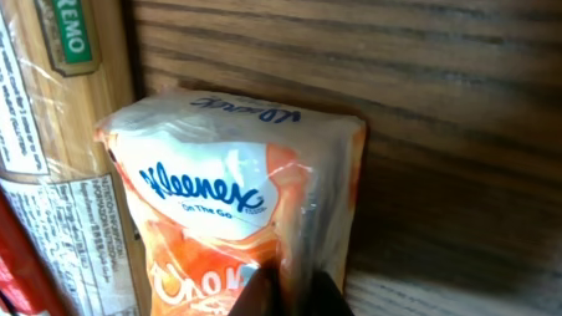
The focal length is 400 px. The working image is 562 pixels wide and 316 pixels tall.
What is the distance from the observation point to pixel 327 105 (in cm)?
8.5

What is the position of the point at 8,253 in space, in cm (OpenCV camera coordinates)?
(-7.2, 2.5, 10.9)

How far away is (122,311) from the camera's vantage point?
0.13 m

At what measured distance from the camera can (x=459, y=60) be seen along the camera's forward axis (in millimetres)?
68

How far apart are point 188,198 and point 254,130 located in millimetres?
21

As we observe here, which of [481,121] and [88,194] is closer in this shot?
[481,121]

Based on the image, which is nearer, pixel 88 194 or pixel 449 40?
pixel 449 40

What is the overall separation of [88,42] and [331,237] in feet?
0.23

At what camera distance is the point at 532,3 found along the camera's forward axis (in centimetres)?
6.0

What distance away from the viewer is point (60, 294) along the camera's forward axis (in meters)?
0.12

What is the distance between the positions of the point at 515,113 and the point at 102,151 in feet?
0.31

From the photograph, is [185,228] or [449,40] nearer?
[449,40]

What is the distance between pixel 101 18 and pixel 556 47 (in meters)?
0.09

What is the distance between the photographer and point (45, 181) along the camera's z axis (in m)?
0.10

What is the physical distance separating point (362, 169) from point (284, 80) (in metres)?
0.03

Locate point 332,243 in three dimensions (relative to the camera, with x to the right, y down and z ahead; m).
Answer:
(0.011, 0.018, 0.086)

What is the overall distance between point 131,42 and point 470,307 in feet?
0.34

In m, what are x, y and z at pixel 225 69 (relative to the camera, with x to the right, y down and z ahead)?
(-0.013, -0.021, 0.095)

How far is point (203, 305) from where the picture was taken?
0.321 feet

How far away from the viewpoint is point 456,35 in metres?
0.07

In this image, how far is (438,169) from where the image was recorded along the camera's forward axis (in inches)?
3.10
